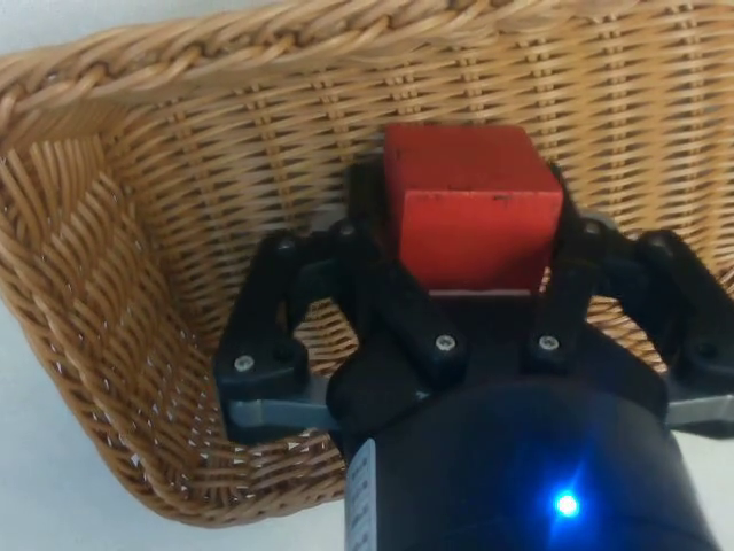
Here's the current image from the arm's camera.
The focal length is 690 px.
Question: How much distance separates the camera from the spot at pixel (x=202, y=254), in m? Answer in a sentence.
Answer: In this image, the depth of the spot at pixel (x=202, y=254) is roughly 0.269 meters.

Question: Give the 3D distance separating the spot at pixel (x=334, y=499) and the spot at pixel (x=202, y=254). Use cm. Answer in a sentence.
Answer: The segment joining the spot at pixel (x=334, y=499) and the spot at pixel (x=202, y=254) has a length of 11.1 centimeters.

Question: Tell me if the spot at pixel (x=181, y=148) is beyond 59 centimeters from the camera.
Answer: Nope

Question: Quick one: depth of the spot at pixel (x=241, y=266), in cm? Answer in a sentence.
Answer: From the lens, the spot at pixel (x=241, y=266) is about 27.4 centimeters away.

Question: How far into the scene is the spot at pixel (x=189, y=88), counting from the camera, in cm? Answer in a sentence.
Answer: Measured from the camera, the spot at pixel (x=189, y=88) is 21.7 centimeters away.

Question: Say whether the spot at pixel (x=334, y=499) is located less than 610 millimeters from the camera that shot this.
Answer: Yep

